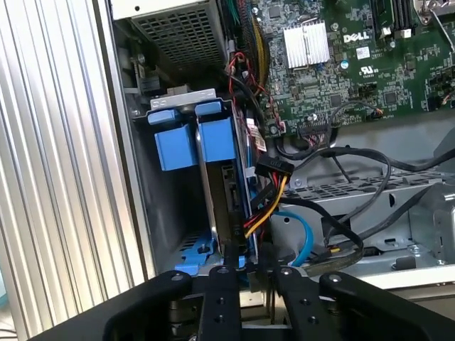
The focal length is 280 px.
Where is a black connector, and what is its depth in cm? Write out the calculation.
Location: (267, 165)
Edges: (257, 163), (291, 175)
Size in pixels = √((291 - 257)² + (175 - 163)²) = 36 px
Actual size ≈ 2.3 cm
Distance from the camera = focal length · actual size / size in pixels = 280 · 2.3 / 36 = 17.9 cm
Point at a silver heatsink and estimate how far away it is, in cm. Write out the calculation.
Location: (307, 44)
Edges: (303, 24), (309, 65)
Size in pixels = √((309 - 303)² + (65 - 24)²) = 41 px
Actual size ≈ 4.4 cm
Distance from the camera = focal length · actual size / size in pixels = 280 · 4.4 / 41 = 30.0 cm
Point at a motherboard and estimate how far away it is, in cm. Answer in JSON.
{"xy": [377, 52], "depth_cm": 30.4}
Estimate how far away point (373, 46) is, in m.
0.303
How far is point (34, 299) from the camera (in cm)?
38.9
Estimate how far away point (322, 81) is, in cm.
31.0
